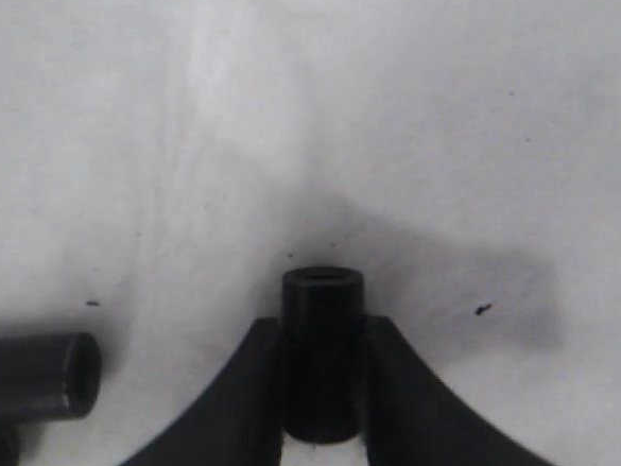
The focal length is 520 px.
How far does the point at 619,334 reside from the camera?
0.440 feet

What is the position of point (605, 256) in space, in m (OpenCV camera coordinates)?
(0.074, 0.006, 0.131)

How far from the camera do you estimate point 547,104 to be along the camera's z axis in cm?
12.5

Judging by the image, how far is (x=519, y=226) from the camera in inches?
5.08

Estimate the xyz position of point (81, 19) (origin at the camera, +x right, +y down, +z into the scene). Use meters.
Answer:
(-0.052, -0.048, 0.117)

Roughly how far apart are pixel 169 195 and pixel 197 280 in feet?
0.071

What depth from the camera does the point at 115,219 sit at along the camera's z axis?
123mm

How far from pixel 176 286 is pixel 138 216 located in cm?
1.9

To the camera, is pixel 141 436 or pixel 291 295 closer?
pixel 291 295

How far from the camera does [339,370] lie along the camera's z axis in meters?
0.109

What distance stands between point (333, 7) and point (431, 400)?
0.088m

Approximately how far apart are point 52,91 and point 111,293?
4.9 centimetres

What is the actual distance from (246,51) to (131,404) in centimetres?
8.9

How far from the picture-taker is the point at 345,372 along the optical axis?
0.110m

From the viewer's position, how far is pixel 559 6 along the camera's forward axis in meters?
0.122

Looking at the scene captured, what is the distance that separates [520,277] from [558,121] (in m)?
0.039

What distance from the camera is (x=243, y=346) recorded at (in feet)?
0.328

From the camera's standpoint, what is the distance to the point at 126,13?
117mm

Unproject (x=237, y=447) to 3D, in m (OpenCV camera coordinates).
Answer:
(-0.010, 0.028, 0.070)
